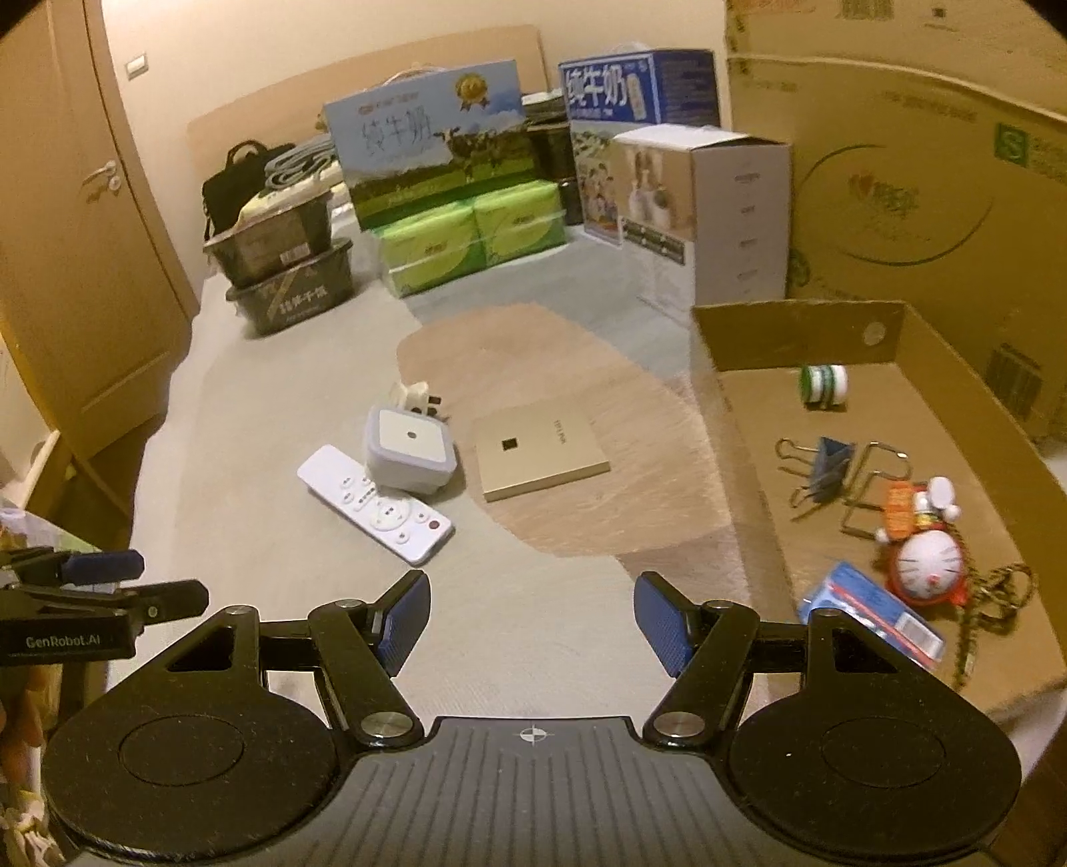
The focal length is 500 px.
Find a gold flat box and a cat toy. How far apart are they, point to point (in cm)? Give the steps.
Gold flat box: pixel (542, 455), depth ~ 35.0 cm
Cat toy: pixel (927, 567), depth ~ 19.4 cm
Difference in the image plane ~ 20.6 cm
Depth difference = 35.0 - 19.4 = 15.6 cm
Total distance = sqrt(difference in the image plane**2 + depth difference**2) = sqrt(20.6**2 + 15.6**2) = 25.8 cm
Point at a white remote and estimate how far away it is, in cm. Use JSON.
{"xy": [374, 505], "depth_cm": 33.4}
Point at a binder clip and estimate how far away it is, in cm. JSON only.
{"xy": [824, 467], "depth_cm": 26.8}
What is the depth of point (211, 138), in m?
1.133
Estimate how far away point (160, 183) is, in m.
1.146
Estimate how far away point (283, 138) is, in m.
1.240
